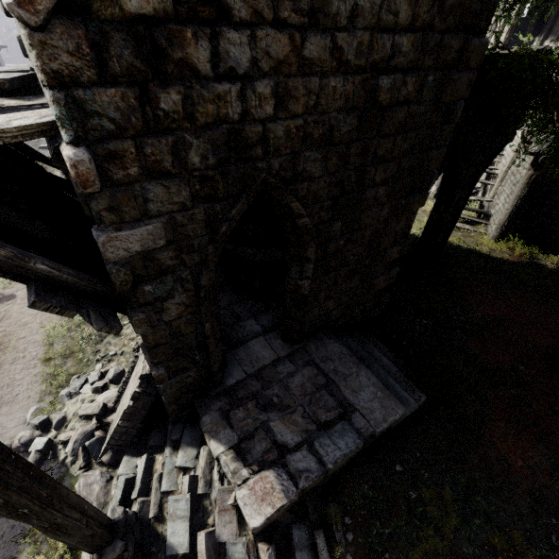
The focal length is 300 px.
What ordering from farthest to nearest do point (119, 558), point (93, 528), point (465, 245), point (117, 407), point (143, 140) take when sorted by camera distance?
point (465, 245) → point (117, 407) → point (119, 558) → point (93, 528) → point (143, 140)

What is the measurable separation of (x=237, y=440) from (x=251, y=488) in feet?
2.56

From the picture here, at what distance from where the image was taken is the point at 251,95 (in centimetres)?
317

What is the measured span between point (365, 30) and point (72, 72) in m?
3.13

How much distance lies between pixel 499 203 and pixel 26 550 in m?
18.6

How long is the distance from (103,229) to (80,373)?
6215mm

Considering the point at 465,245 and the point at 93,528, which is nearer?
the point at 93,528

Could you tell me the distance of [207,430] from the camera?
17.9ft

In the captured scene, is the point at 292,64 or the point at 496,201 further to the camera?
the point at 496,201

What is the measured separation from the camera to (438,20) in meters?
4.01

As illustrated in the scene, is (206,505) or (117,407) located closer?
(206,505)

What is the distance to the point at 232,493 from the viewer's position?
4996mm

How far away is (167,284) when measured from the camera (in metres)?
3.93

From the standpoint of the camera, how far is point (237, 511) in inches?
193

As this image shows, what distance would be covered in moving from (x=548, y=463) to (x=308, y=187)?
732 centimetres

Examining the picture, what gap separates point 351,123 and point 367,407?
501cm

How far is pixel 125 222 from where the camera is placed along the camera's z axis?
3.15 meters

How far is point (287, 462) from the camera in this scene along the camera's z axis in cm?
515

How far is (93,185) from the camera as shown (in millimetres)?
2732

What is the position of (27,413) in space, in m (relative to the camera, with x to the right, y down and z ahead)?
(-5.57, 2.96, 6.53)

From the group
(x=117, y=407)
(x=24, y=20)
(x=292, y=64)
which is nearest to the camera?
(x=24, y=20)

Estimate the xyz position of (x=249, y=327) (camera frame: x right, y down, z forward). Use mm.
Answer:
(-734, 1164, 7332)

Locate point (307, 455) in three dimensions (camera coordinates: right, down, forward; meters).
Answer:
(0.47, 3.05, 5.25)
